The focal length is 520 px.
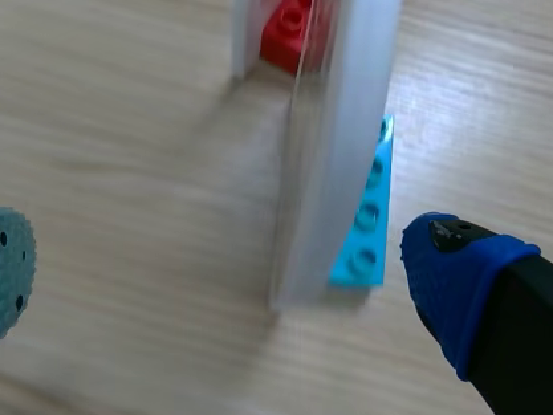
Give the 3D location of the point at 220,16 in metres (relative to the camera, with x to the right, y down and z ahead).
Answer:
(-0.025, -0.086, 0.234)

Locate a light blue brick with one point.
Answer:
[364,228]

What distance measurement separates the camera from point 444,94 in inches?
8.90

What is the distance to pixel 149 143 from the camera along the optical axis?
217 mm

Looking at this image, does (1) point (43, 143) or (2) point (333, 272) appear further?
(1) point (43, 143)

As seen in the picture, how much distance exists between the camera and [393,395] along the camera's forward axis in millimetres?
193

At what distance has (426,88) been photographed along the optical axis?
0.23m

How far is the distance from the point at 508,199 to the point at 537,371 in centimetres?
14.6

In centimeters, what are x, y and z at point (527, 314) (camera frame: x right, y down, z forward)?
(4.1, 1.7, 8.4)

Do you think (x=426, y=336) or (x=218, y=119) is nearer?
(x=426, y=336)

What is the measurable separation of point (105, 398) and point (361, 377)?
0.10 m

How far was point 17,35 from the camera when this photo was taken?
228 mm

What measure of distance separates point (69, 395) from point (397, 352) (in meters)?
0.12

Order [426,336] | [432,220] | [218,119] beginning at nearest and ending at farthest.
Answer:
[432,220] < [426,336] < [218,119]

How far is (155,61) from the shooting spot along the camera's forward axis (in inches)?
8.93

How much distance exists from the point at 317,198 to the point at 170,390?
131 mm

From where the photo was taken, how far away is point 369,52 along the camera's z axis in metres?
0.08

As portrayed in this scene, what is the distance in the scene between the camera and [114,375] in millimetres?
191
